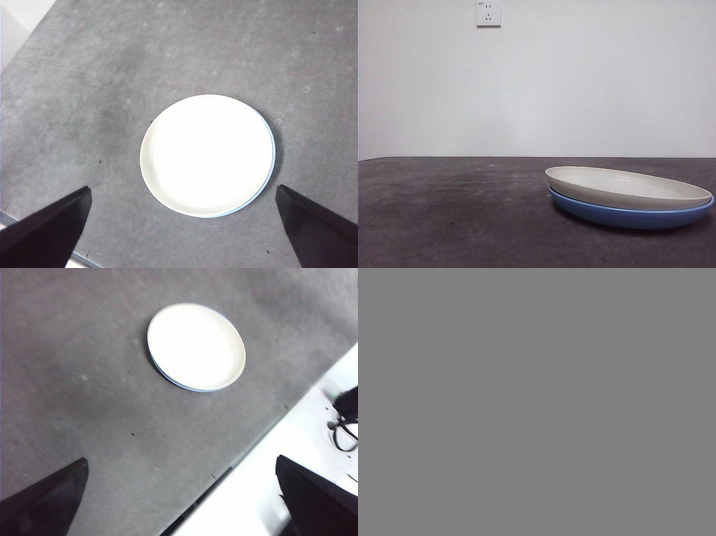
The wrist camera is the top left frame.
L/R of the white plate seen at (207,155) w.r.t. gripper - Right.
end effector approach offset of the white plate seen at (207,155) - 263 mm.
